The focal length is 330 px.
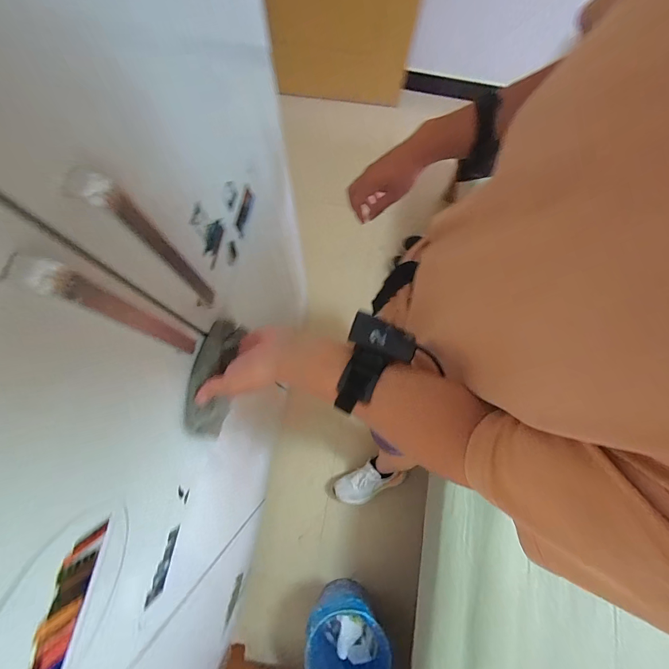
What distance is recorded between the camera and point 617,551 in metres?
0.20

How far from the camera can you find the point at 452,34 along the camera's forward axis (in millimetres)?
1631

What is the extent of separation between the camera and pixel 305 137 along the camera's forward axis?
1696 mm

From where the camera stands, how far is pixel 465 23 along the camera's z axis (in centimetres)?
158.8

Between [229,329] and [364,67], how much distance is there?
84.35 inches

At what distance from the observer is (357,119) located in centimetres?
185.0

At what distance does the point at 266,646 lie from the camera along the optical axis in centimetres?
109.9

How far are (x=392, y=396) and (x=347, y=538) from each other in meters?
1.11

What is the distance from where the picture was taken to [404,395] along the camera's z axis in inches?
13.81

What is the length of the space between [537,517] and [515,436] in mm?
58

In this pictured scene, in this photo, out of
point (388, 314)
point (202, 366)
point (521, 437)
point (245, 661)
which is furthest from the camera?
point (245, 661)

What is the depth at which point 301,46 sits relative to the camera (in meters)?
1.57

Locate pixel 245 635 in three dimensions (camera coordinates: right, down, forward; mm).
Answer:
(-305, 1036, 1124)

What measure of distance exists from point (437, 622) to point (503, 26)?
2.41 metres

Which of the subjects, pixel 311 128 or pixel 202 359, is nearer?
pixel 202 359

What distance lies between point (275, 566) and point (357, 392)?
3.927 ft

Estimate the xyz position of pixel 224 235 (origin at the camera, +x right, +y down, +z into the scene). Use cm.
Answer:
(-13.9, -12.4, 41.0)

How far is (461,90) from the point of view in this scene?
1.80 m

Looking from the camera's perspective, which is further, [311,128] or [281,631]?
[311,128]

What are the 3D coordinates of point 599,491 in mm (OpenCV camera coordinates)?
(165, 98, 203)

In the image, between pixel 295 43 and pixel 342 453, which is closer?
pixel 342 453

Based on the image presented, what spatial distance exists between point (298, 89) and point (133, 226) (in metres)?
2.00

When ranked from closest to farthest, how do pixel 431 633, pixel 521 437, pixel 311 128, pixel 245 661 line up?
pixel 521 437 → pixel 431 633 → pixel 245 661 → pixel 311 128
